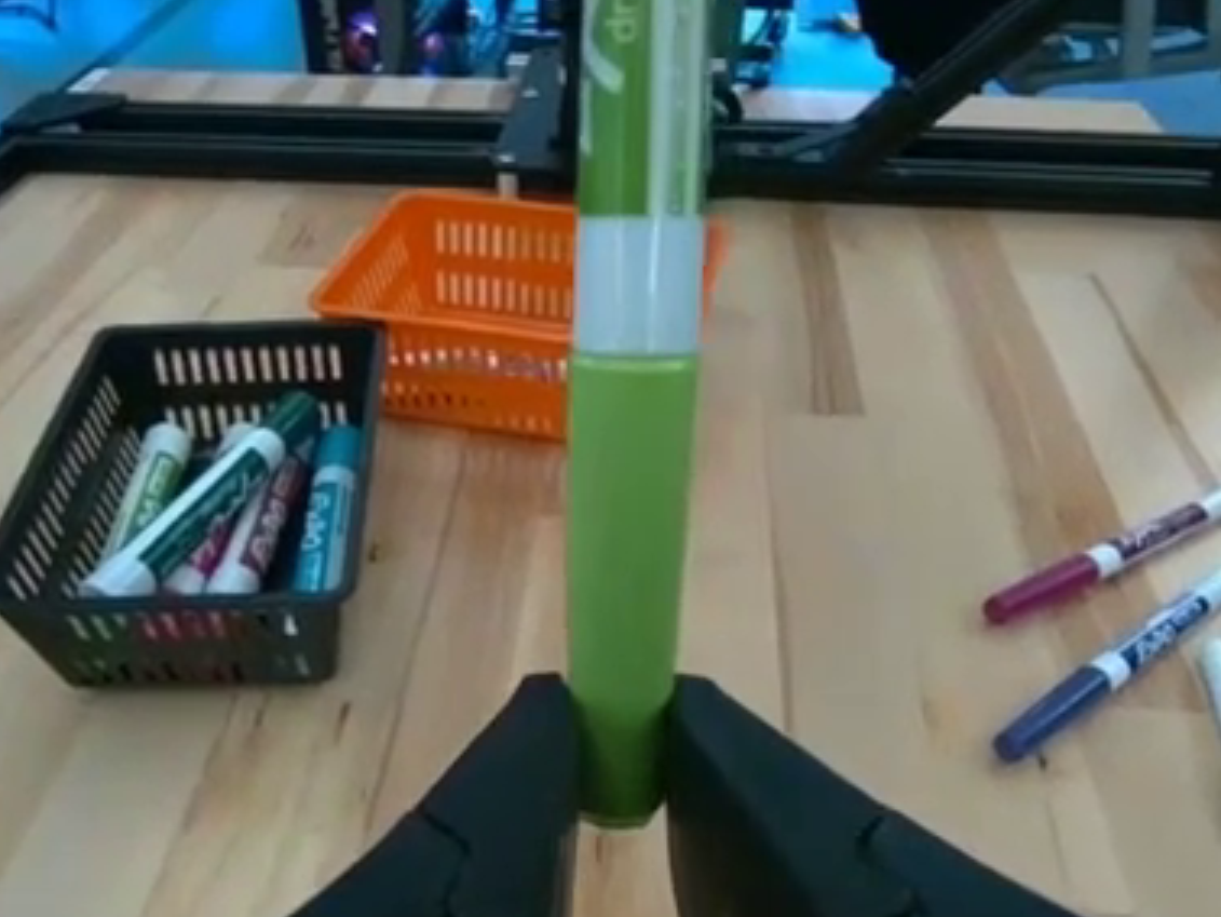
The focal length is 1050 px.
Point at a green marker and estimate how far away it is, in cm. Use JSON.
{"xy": [639, 426], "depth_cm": 9.0}
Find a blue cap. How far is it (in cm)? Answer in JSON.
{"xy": [322, 458], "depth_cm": 40.0}
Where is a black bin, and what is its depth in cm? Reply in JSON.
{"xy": [186, 374], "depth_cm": 41.5}
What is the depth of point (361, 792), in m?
0.310
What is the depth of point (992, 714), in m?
0.328
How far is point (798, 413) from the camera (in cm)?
45.2
